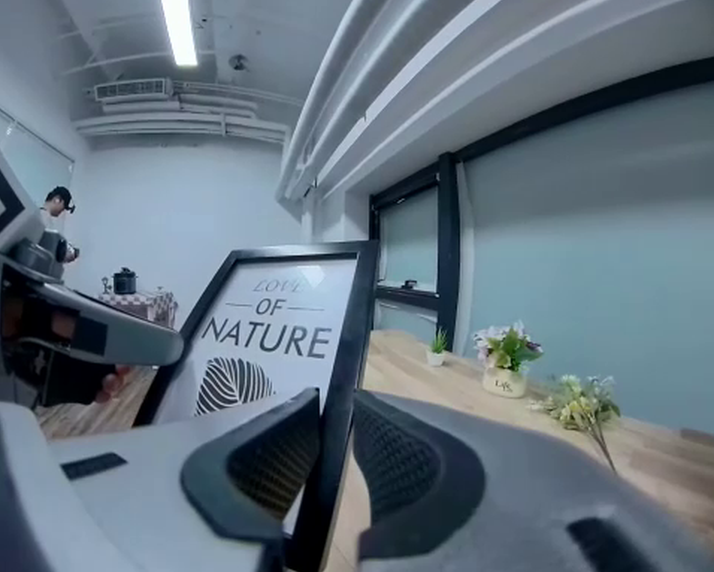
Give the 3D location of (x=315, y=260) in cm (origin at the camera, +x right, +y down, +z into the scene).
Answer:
(-3.1, -1.9, 16.9)

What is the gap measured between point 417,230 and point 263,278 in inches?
61.90

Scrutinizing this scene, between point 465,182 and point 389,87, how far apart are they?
669mm

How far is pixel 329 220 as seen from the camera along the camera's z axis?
2.356 m

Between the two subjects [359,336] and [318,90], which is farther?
[318,90]

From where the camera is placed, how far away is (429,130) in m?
0.972

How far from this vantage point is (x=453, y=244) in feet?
3.984

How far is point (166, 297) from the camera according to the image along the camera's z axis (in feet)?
6.534

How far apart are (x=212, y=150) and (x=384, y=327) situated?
299.3 cm

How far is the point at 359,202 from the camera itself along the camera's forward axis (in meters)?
2.005

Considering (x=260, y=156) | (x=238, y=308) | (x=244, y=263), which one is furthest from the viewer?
(x=260, y=156)

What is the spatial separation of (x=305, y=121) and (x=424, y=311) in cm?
147.1

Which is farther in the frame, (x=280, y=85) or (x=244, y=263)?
(x=280, y=85)

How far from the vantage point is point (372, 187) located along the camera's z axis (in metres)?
1.850

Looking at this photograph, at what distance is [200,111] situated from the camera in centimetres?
178.1

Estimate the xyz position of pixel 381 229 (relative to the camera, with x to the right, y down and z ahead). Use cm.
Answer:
(22.9, -51.9, 202.5)

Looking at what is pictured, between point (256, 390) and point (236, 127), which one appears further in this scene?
point (236, 127)

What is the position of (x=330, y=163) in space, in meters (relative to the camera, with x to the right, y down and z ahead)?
(-0.226, -1.125, 1.895)

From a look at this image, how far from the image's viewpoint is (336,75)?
818 millimetres

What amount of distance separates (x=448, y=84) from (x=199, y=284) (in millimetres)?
2933

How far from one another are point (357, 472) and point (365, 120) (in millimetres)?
1634

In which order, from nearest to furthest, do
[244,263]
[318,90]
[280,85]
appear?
[244,263], [318,90], [280,85]

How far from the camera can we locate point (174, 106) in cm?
158.5
